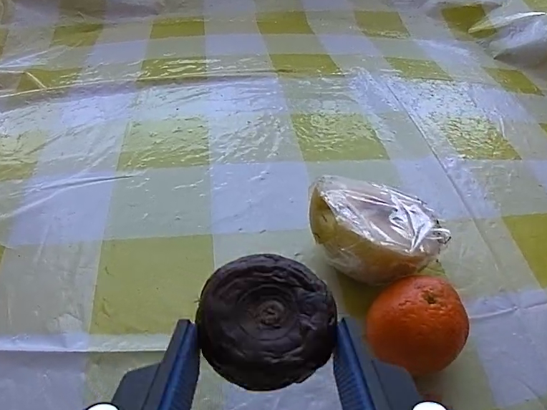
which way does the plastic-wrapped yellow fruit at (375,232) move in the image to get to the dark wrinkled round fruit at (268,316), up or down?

down

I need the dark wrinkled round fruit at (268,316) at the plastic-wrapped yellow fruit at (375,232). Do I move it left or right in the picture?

right

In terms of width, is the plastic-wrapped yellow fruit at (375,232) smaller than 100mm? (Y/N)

Y

